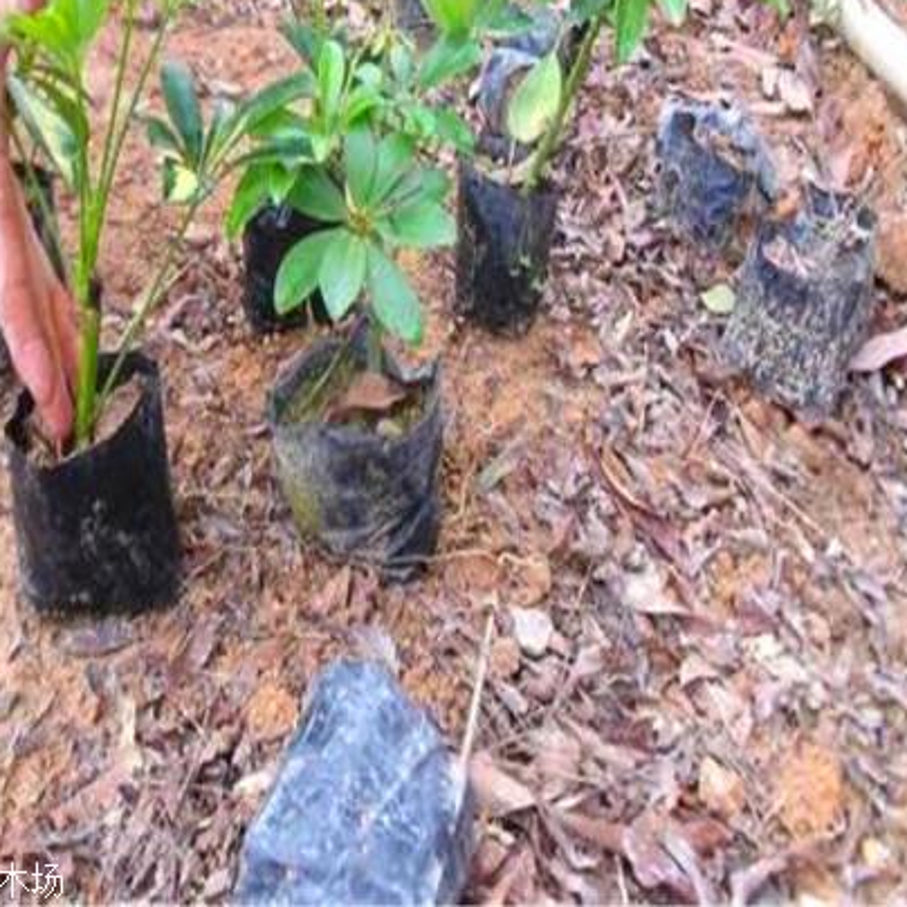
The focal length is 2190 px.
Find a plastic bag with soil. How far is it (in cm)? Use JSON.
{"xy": [97, 506], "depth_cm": 81.1}
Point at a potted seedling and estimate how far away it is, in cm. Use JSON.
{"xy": [81, 142], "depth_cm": 75.6}
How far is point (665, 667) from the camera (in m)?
0.850
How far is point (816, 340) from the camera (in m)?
0.940
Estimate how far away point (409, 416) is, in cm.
85.9
